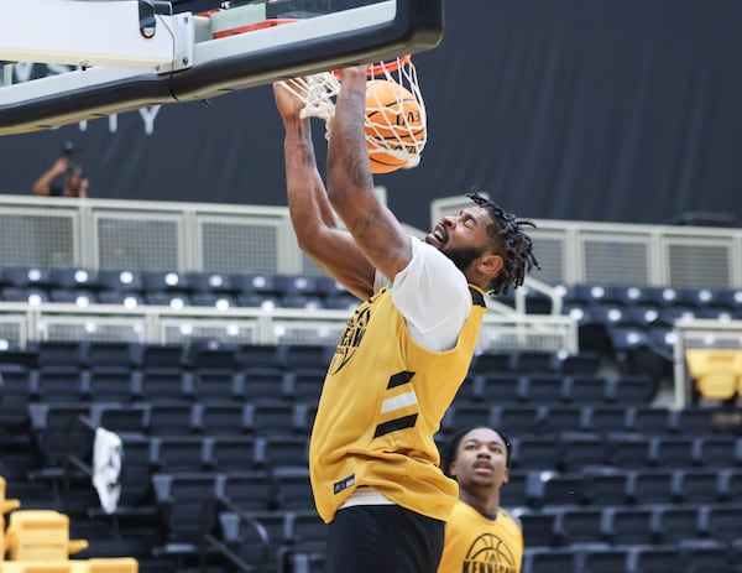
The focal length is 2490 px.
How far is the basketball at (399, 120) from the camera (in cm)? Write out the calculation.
Edge pixels: (388, 79), (387, 173)
Physical size ≈ 23.8 cm
Apparent size = √((388 - 387)² + (173 - 79)²) = 94 px
Distance from the camera = focal length · physical size / apparent size = 2490 · 23.8 / 94 = 630.4 cm
